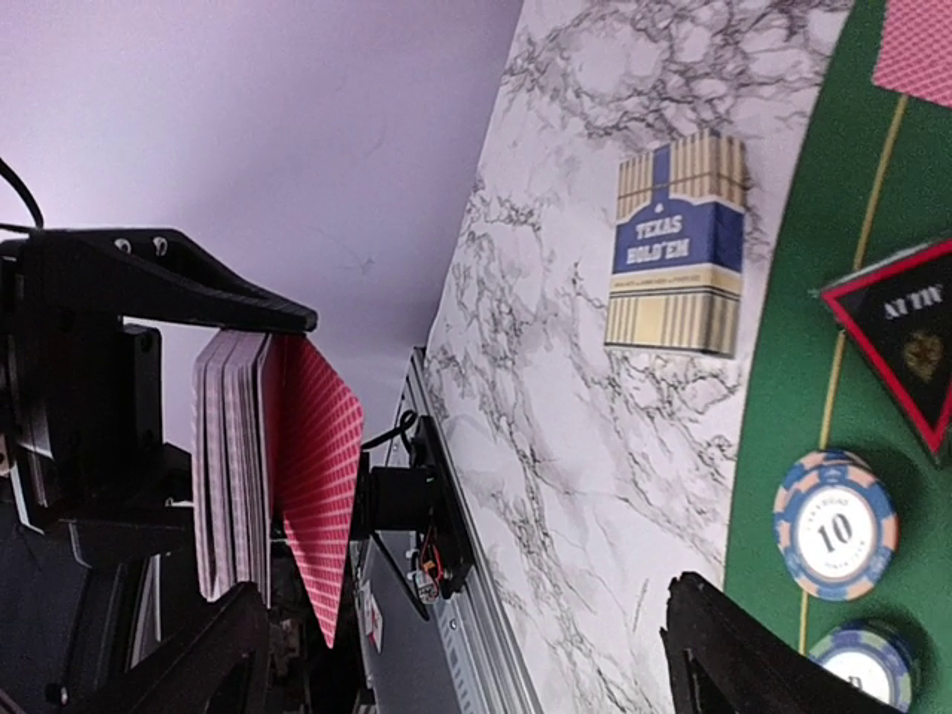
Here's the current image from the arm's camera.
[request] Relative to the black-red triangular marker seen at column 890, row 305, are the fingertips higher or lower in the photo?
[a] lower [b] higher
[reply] [a]
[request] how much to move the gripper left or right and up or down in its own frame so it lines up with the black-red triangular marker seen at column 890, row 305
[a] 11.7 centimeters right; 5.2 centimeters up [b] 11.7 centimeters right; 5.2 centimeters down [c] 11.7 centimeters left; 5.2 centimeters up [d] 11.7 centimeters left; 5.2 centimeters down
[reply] [a]
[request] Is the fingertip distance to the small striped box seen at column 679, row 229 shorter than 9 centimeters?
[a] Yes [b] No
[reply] [b]
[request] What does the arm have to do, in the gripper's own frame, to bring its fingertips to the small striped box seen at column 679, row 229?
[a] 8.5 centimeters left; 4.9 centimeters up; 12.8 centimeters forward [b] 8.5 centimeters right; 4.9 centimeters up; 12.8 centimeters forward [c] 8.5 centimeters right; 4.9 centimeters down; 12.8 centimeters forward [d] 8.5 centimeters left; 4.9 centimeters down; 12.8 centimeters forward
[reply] [b]
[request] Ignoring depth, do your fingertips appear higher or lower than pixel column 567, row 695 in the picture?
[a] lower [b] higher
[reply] [b]
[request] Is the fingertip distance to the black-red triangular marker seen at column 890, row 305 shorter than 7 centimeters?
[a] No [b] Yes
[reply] [a]
